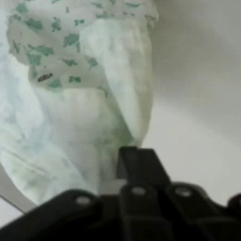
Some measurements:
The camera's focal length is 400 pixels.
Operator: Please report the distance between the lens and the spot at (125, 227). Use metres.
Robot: About 0.102 metres
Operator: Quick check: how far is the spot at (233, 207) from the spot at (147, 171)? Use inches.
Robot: About 1.3 inches
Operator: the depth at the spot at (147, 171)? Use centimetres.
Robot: About 14.8 centimetres
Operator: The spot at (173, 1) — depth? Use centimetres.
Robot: About 42.0 centimetres
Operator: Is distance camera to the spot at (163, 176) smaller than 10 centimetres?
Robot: No
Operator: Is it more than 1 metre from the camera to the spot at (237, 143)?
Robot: No
